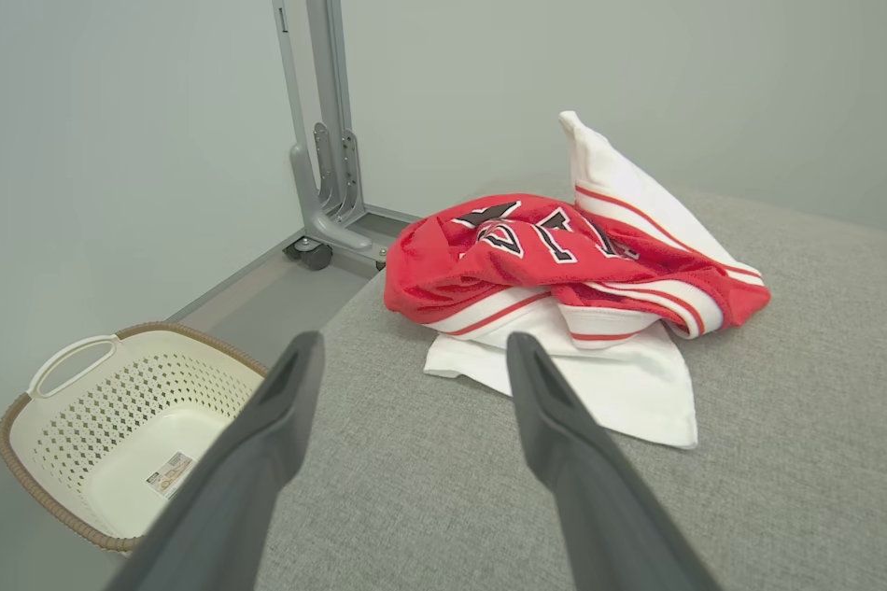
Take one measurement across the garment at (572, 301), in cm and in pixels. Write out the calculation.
Actual size ≈ 19.3 cm
Edges: (457, 205), (691, 402)
Size in pixels = √((691 - 457)² + (402 - 205)²) = 306 px
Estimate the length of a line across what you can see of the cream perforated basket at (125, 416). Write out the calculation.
Actual size ≈ 20.9 cm
Edges: (51, 358), (175, 454)
Size in pixels = √((175 - 51)² + (454 - 358)²) = 157 px
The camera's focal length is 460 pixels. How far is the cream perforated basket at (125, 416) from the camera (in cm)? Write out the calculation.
Depth = focal length × actual size / size in pixels = 460 × 20.9 / 157 = 61.2 cm
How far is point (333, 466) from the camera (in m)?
0.224
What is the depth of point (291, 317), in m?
0.891
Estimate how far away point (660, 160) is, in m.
0.684
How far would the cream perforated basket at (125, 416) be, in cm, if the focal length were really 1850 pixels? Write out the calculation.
Depth = focal length × actual size / size in pixels = 1850 × 20.9 / 157 = 246.3 cm
